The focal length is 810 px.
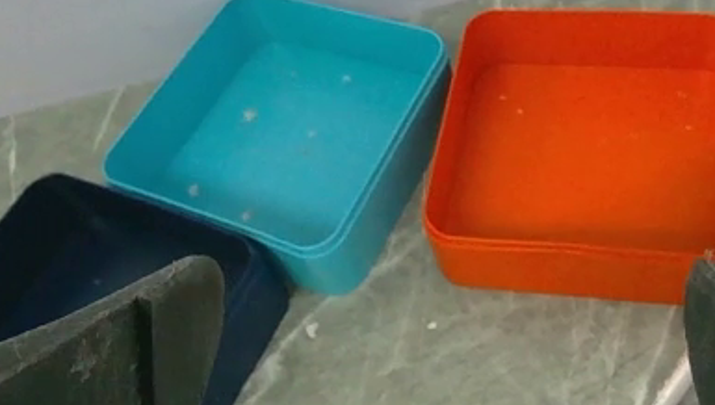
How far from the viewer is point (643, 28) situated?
0.528 metres

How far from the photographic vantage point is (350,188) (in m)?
0.565

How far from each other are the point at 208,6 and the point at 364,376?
310 millimetres

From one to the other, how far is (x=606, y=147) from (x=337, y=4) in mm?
244

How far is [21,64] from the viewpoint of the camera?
66.0cm

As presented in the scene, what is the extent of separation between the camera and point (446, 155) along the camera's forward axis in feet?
1.701

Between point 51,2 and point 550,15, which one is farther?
point 51,2

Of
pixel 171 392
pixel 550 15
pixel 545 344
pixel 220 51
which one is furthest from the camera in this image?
pixel 220 51

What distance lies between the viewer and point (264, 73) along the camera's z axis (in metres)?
0.646

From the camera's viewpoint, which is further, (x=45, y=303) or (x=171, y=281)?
(x=45, y=303)

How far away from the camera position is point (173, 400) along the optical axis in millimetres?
133

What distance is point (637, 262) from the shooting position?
1.422 feet

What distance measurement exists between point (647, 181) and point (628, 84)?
0.083 metres

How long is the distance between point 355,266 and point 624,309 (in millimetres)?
167

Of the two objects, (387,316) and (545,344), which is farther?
(387,316)

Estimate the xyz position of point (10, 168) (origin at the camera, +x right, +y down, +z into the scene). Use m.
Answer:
(-0.262, -0.027, 0.663)

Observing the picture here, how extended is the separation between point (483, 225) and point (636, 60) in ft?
0.548

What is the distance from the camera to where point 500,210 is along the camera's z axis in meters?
0.523

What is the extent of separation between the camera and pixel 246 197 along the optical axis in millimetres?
585

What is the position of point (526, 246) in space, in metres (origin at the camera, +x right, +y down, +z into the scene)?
(0.097, 0.025, 0.451)

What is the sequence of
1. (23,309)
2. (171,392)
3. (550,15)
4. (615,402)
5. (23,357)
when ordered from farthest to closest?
(23,309) > (550,15) > (615,402) > (171,392) > (23,357)

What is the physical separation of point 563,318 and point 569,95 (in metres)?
0.170

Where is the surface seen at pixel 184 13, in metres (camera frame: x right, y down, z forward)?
(-0.128, -0.144, 0.634)
